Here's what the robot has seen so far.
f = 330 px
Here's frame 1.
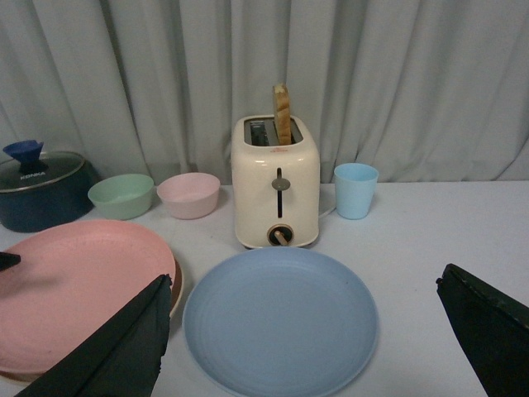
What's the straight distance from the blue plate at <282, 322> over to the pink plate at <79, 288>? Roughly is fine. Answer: 28 centimeters
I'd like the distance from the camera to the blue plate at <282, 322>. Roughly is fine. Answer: Estimated at 39 centimeters.
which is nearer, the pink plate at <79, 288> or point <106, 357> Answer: Closer: point <106, 357>
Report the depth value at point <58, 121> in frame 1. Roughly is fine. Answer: 62 centimeters from the camera.
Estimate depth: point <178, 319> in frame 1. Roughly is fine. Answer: It's about 40 centimeters away.
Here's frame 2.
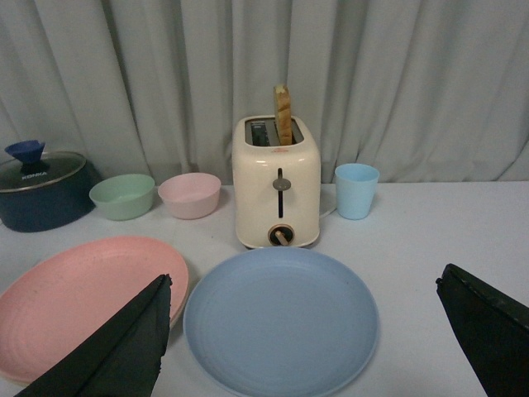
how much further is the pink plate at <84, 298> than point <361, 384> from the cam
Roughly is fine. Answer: 10 centimeters, approximately.
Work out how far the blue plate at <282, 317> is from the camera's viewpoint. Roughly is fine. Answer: Roughly 40 centimeters from the viewpoint.
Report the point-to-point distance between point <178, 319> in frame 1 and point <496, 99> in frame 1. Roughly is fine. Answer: ~65 centimeters
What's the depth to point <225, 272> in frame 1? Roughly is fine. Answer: That's 45 centimeters.
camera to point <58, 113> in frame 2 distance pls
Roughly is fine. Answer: Around 61 centimeters.
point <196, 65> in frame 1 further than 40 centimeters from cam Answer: Yep.
